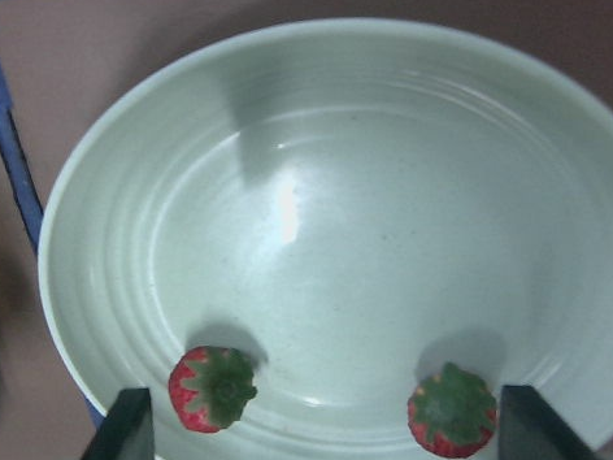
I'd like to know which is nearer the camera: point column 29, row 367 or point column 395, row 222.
Point column 395, row 222 is closest.
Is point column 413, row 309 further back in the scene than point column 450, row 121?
yes
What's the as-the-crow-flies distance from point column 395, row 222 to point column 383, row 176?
They're about 0.7 in apart.
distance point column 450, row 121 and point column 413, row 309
Straight line: 2.7 in.
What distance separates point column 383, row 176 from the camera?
I'd say 7.1 in.
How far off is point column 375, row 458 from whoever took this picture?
9.6 in or so.
